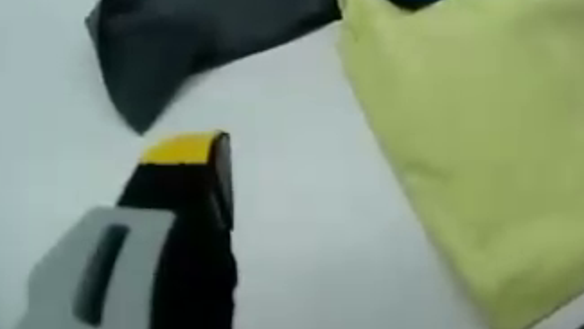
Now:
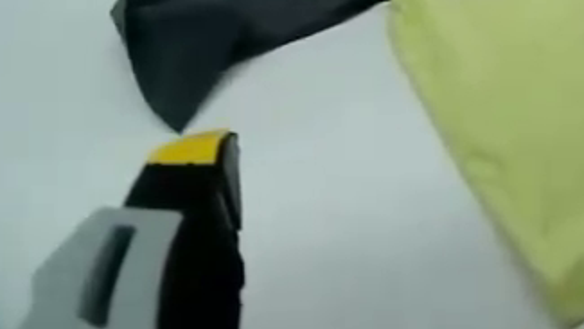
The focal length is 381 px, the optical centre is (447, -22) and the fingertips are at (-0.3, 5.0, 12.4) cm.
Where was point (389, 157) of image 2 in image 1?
[332, 167]
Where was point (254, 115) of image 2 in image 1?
[219, 123]
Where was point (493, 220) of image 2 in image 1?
[429, 232]
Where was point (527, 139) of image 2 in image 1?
[468, 154]
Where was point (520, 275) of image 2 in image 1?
[455, 288]
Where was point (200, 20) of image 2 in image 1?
[166, 32]
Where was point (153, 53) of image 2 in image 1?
[122, 60]
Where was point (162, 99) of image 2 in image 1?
[128, 105]
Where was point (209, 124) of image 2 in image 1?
[169, 129]
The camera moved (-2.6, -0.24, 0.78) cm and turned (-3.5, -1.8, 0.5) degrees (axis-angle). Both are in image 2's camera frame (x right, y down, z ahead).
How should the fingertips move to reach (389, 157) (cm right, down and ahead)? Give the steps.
Match in image 1: (332, 167)
Lens distortion: too large to triangulate
Depth ≈ 18.1 cm
Right of the camera ≈ -3.1 cm
Down from the camera ≈ 9.3 cm
From the fingertips = (right, down, depth) − fingertips = (-3.1, 9.3, 18.1) − (-0.3, 5.0, 12.4) = (-2.8, 4.3, 5.7) cm
Between the fingers? no
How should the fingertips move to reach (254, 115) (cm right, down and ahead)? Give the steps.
Match in image 1: (219, 123)
Lens distortion: too large to triangulate
Depth ≈ 18.6 cm
Right of the camera ≈ -11.0 cm
Down from the camera ≈ 7.8 cm
From the fingertips = (right, down, depth) − fingertips = (-11.0, 7.8, 18.6) − (-0.3, 5.0, 12.4) = (-10.7, 2.8, 6.2) cm
Between the fingers? no
